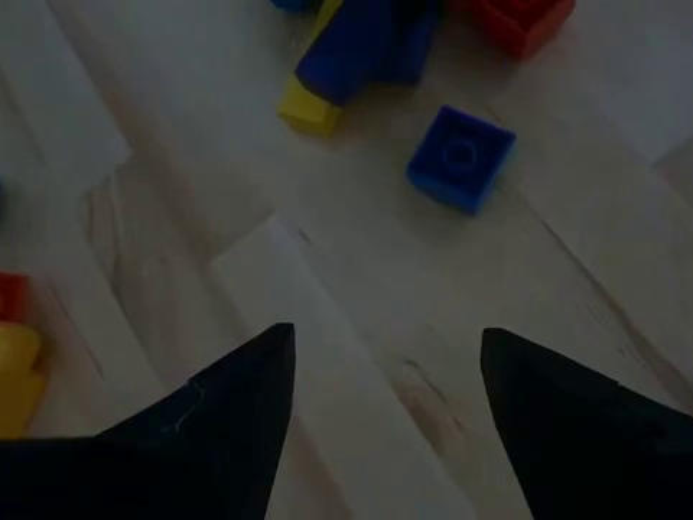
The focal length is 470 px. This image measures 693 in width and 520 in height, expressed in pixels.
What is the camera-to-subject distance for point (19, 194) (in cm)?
26.4

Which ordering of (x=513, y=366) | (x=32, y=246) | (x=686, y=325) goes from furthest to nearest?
(x=32, y=246), (x=686, y=325), (x=513, y=366)

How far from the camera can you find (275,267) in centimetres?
21.8

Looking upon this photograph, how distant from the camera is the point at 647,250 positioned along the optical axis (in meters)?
0.181

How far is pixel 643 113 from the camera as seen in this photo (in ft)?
0.625

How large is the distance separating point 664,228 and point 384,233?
0.363ft

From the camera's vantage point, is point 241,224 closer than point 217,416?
No

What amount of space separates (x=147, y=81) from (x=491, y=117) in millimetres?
183

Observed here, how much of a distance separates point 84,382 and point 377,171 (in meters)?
0.177

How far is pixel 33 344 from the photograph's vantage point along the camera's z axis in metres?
0.230

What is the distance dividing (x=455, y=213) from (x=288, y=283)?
0.081m

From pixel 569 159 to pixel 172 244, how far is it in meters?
0.187

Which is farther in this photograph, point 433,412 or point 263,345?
point 433,412

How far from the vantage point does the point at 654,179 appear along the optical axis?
0.606ft

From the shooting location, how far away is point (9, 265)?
0.843ft

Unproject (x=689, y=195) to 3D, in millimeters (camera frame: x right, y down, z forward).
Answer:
(134, -25, 181)

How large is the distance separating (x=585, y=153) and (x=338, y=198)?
0.350 feet

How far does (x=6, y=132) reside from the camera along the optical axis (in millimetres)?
275

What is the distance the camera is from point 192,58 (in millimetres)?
252

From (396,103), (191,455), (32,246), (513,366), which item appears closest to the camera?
(191,455)

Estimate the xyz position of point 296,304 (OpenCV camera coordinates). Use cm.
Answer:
(-2.2, 2.0, 21.2)

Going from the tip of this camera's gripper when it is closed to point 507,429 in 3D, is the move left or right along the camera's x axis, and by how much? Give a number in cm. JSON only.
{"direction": "right", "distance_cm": 2.1}

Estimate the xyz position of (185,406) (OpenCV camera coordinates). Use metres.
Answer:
(-0.023, 0.021, 0.066)

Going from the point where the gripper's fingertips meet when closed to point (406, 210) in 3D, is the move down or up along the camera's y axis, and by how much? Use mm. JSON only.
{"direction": "up", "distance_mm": 41}

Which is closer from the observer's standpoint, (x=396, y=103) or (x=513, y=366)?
(x=513, y=366)

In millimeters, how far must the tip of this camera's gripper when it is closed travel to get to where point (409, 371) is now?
91

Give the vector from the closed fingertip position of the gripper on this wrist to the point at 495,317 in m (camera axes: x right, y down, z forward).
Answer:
(0.050, 0.004, 0.081)
